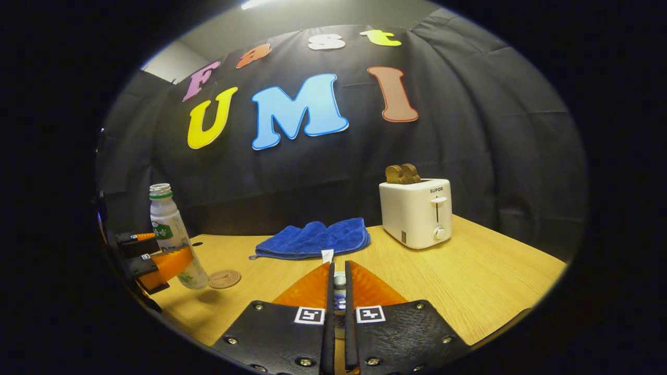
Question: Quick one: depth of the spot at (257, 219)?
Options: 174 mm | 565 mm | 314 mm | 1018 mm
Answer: 565 mm

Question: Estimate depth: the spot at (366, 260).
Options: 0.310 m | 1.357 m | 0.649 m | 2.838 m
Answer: 0.310 m

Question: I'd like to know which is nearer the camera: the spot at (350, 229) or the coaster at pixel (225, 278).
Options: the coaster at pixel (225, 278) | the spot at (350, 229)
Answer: the coaster at pixel (225, 278)

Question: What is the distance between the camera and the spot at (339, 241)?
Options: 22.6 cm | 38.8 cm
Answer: 38.8 cm

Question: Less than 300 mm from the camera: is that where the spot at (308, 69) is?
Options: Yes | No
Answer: No

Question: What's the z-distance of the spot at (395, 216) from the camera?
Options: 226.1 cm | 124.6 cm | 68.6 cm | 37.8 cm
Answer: 37.8 cm

